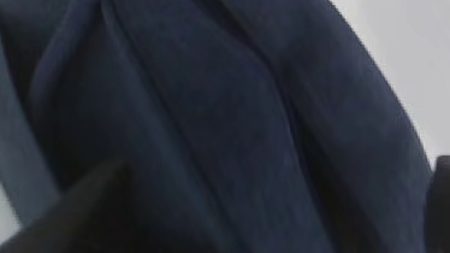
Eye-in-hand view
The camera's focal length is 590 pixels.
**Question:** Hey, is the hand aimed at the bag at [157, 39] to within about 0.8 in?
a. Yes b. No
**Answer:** b.

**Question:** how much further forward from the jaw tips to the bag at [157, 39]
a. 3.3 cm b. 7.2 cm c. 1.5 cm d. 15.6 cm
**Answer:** b.

